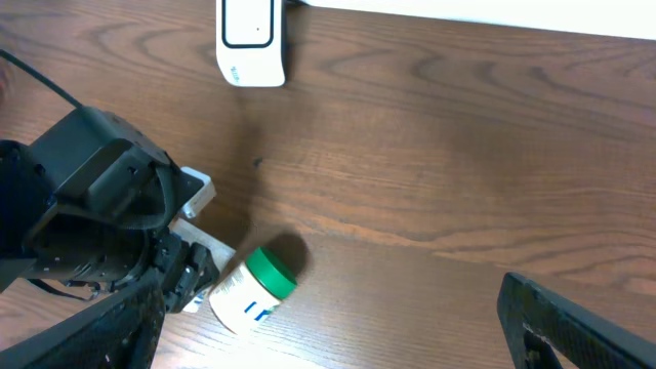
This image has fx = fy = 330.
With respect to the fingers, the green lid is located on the left.
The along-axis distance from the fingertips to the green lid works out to 23.1 centimetres.
